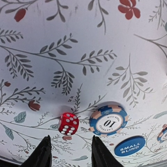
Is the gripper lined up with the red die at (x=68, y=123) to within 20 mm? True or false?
true
